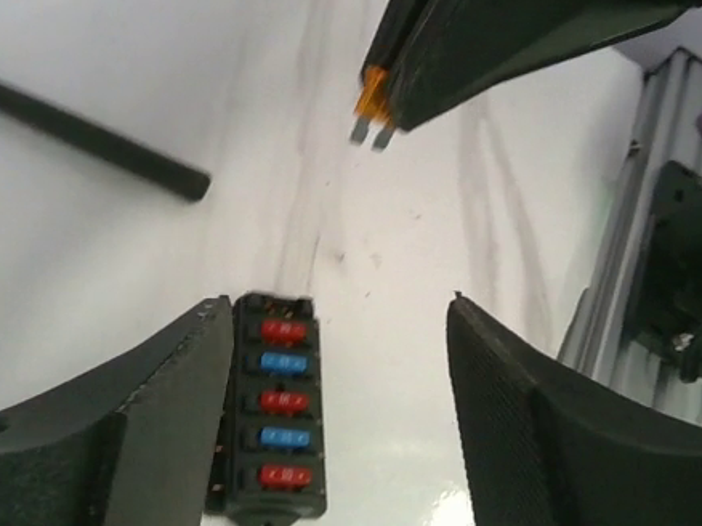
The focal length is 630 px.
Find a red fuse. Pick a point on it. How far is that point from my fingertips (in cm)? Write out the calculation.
Where the fingertips would meet: pixel (311, 306), depth ≈ 15.0 cm
Red fuse: pixel (276, 477), depth ≈ 24.0 cm
Ahead = object depth - fingertip depth = 24.0 - 15.0 = 9.0 cm
Right of the fingertips ≈ -1.7 cm
Down from the fingertips ≈ 7.7 cm
Total distance = √(ahead² + right² + down²) = √(9.0² + (-1.7)² + 7.7²) = 12.0 cm
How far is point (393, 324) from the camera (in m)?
0.340
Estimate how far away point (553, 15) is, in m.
0.160
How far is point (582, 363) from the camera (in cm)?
37.3
